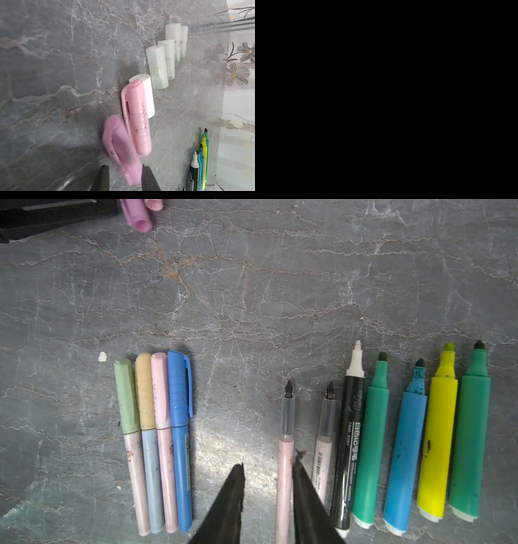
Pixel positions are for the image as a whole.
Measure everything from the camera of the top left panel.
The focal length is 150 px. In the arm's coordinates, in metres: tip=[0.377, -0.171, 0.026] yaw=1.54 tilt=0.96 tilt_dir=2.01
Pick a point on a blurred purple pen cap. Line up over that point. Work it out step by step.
Blurred purple pen cap: at (120, 144)
Going straight down, the gripper lands at: (106, 163)
Error right in the picture ≈ 0.009 m
Error up in the picture ≈ 0.011 m
Picture right, in the arm's axes = (cos(yaw), sin(yaw)) = (cos(1.54), sin(1.54)) = (0.031, 1.000)
Picture up, in the arm's axes = (-sin(yaw), cos(yaw)) = (-1.000, 0.031)
Move = error right · picture right + error up · picture up = 0.009 · (0.031, 1.000) + 0.011 · (-1.000, 0.031) = (-0.011, 0.009) m
New position = tip + move = (0.377, -0.171) + (-0.011, 0.009) = (0.366, -0.162) m
Distance to move = √((-0.011)² + 0.009²) = 0.014 m
Lined up to begin with (within 0.02 m)? 0.014 < 0.02, so yes
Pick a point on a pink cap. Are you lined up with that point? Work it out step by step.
Pink cap: at (136, 117)
Going straight down, the gripper lands at: (106, 163)
Error right in the picture ≈ 0.019 m
Error up in the picture ≈ 0.029 m
Picture right, in the arm's axes = (cos(yaw), sin(yaw)) = (cos(1.54), sin(1.54)) = (0.031, 1.000)
Picture up, in the arm's axes = (-sin(yaw), cos(yaw)) = (-1.000, 0.031)
Move = error right · picture right + error up · picture up = 0.019 · (0.031, 1.000) + 0.029 · (-1.000, 0.031) = (-0.028, 0.020) m
New position = tip + move = (0.377, -0.171) + (-0.028, 0.020) = (0.349, -0.151) m
Distance to move = √((-0.028)² + 0.020²) = 0.034 m
Lined up (within 0.02 m)? 0.034 ≥ 0.02, so no
